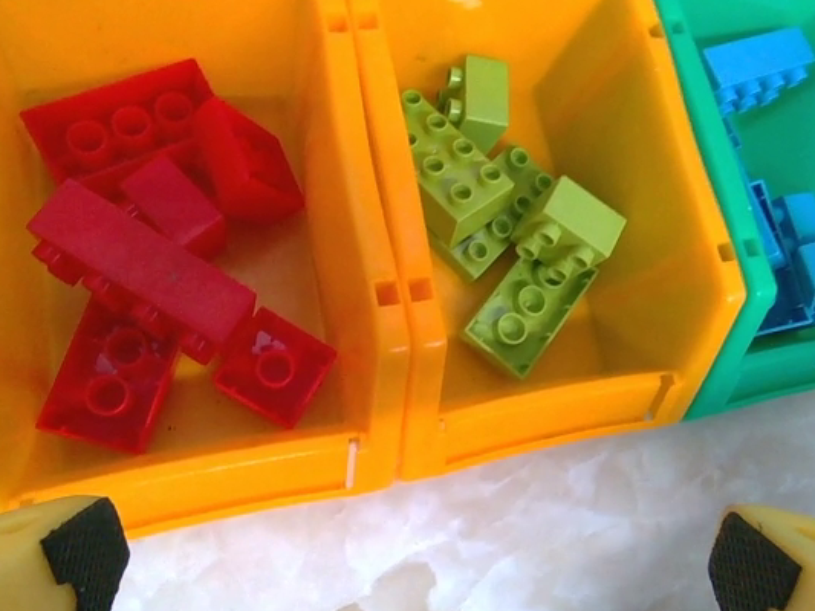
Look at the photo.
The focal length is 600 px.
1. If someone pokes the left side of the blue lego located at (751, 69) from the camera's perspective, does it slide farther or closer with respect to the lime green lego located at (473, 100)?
farther
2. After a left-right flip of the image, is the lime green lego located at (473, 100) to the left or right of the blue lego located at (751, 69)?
right
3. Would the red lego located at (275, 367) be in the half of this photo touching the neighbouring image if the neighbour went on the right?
no
